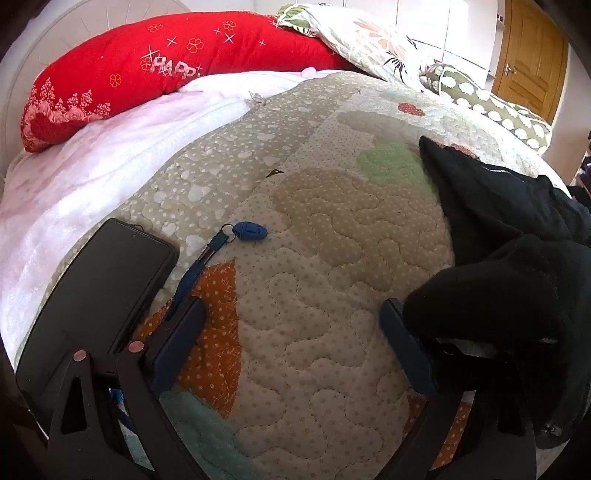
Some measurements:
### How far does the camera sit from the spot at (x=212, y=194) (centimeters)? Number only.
15.5

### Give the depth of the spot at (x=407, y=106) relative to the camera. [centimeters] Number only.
28.8

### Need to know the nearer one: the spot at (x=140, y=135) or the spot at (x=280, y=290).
spot at (x=280, y=290)

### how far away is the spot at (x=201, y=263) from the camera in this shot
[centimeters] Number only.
11.9

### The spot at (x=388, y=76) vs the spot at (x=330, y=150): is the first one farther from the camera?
yes

